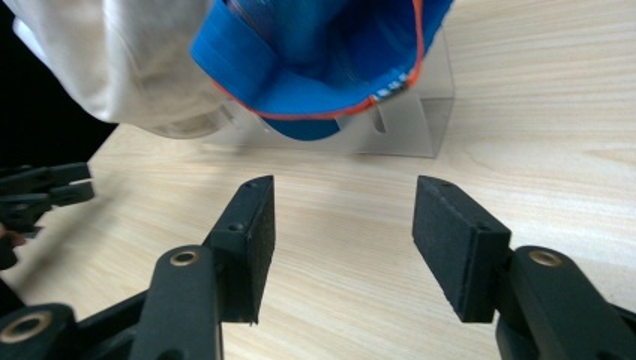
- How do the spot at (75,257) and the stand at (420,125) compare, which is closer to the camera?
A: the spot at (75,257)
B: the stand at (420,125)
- B
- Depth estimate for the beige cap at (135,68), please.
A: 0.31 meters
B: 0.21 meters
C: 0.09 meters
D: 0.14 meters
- B
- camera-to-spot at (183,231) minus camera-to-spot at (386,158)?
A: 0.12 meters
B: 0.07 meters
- B
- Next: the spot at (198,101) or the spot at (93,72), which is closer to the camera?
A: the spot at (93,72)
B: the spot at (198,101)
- A
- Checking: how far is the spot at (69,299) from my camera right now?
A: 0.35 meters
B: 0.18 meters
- A
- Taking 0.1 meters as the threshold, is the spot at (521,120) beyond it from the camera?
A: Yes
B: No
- A
